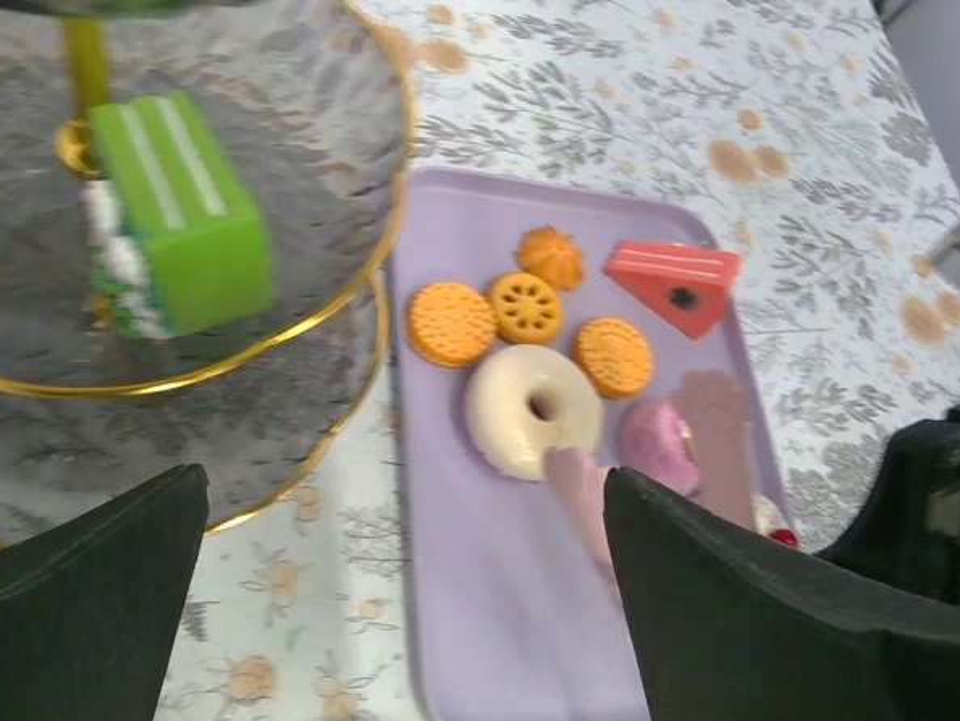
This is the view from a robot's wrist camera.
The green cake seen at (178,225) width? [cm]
4.3 centimeters
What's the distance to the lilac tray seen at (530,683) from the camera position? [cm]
31.6 centimeters
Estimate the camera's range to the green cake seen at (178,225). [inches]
6.7 inches
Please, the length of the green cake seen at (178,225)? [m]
0.070 meters
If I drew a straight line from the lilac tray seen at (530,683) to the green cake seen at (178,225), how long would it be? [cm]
25.2 centimeters
